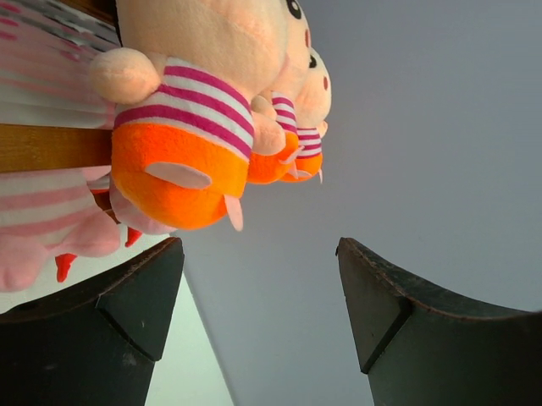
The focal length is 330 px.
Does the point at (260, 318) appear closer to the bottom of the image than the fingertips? yes
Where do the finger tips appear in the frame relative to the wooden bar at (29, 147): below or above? below
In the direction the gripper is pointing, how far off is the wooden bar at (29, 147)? 0.027m
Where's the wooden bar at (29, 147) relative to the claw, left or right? left
